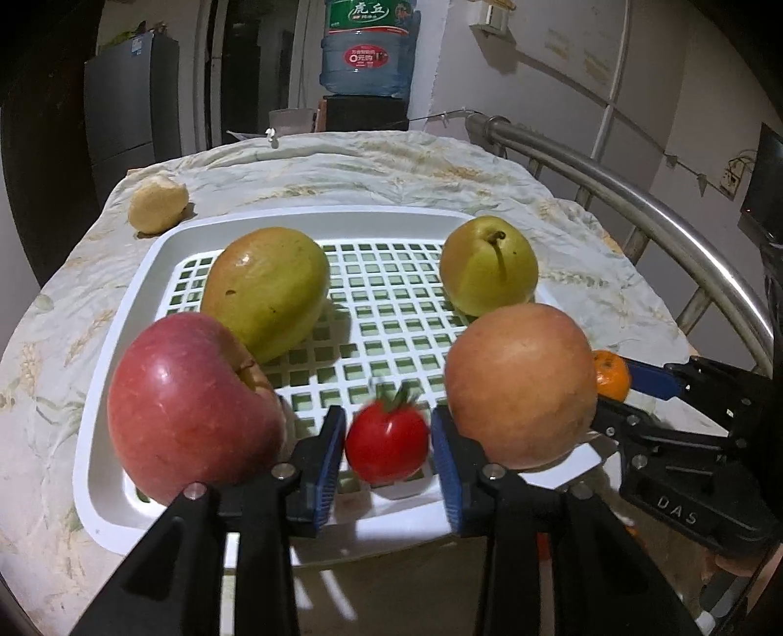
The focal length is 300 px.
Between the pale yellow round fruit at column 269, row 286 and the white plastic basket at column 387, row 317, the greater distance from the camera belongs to the white plastic basket.
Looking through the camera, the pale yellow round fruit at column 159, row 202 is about 0.24 metres away.
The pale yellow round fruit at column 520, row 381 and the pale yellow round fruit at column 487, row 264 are 0.09 metres apart.
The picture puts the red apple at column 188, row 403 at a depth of 0.07 metres.
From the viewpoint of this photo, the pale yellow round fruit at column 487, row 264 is 0.17 metres away.
